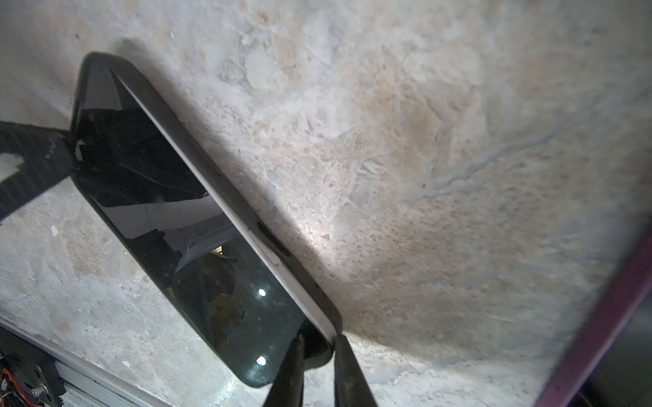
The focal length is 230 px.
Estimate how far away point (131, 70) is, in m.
0.090
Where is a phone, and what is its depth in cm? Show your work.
Location: (241, 289)
Opposite edges: (73, 110), (327, 362)
Size in the image = √((327 − 73)² + (362 − 110)²) = 358 px
Actual size ≈ 14.9 cm
Distance from the camera = focal length × actual size / size in the image = 230 × 14.9 / 358 = 9.6 cm
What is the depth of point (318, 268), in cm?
9.9
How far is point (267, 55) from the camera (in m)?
0.079
